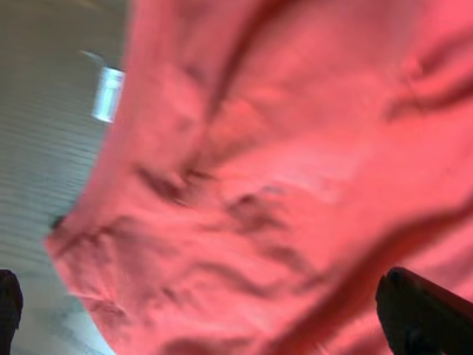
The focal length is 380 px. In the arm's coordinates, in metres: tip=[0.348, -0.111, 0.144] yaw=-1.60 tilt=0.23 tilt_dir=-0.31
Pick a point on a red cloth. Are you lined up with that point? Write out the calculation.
Red cloth: at (340, 142)
Going straight down, the gripper lands at: (183, 150)
Error right in the picture ≈ 0.101 m
Error up in the picture ≈ 0.006 m
Picture right, in the arm's axes = (cos(yaw), sin(yaw)) = (cos(-1.60), sin(-1.60)) = (-0.029, -1.000)
Picture up, in the arm's axes = (-sin(yaw), cos(yaw)) = (1.000, -0.029)
Move = error right * picture right + error up * picture up = 0.101 * (-0.029, -1.000) + 0.006 * (1.000, -0.029) = (0.003, -0.101) m
Goal = tip + move = (0.348, -0.111) + (0.003, -0.101) = (0.351, -0.212) m
Distance to move = sqrt(0.003^2 + (-0.101)^2) = 0.101 m
Lined up (within 0.02 m)? 0.101 >= 0.02, so no
